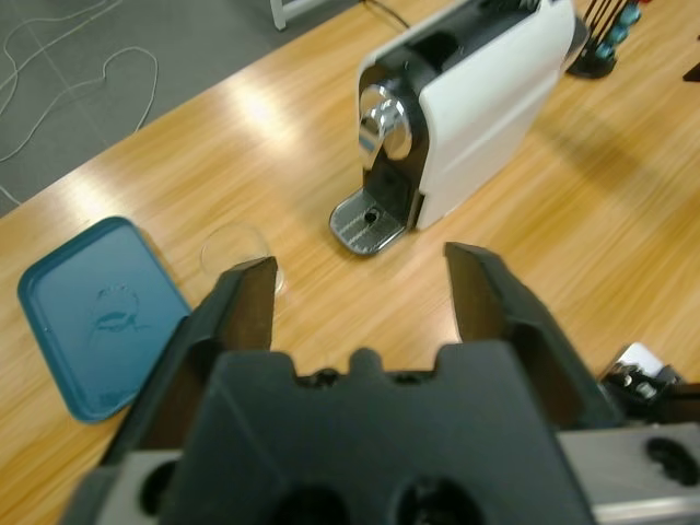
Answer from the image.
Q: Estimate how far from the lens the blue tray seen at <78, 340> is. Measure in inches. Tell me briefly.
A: Estimated at 15.7 inches.
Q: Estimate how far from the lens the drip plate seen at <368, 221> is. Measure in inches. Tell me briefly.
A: Estimated at 16.6 inches.
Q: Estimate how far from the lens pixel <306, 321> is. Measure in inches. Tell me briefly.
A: Estimated at 15.9 inches.
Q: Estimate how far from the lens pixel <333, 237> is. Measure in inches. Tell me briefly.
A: Estimated at 17.4 inches.
